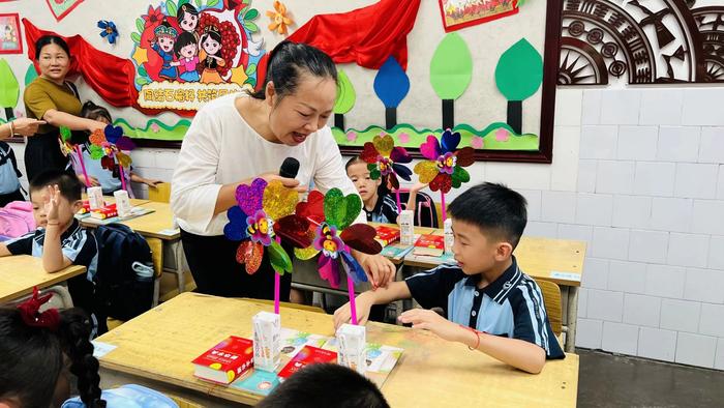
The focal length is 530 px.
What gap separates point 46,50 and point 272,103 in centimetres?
366

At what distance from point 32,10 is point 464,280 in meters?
5.06

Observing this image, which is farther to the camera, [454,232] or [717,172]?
[717,172]

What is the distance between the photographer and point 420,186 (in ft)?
9.75

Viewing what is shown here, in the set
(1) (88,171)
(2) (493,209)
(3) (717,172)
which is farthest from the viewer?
(1) (88,171)

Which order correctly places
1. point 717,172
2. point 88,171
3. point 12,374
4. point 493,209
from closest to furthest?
point 12,374 < point 493,209 < point 717,172 < point 88,171

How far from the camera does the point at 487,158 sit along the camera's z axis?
3.41 meters

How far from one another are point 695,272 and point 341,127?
238 centimetres

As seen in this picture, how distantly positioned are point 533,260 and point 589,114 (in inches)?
44.8

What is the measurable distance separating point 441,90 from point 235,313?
7.33 feet

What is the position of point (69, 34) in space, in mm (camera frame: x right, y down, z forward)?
(-2614, -1513, 4762)

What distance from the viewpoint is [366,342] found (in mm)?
1540

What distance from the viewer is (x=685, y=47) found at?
2.79 meters

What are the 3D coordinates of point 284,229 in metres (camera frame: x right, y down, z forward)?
(-0.20, 0.07, 1.37)

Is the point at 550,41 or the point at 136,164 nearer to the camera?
the point at 550,41

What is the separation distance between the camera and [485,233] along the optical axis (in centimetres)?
160

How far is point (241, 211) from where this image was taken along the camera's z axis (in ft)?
4.53

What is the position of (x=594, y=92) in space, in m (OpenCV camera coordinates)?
(1.32, -0.63, 3.04)

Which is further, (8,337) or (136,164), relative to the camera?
(136,164)

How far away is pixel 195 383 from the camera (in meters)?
1.36

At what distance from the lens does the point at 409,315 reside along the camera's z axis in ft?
4.44

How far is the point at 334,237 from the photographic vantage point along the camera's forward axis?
134 cm

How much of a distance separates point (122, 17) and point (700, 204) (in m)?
4.46
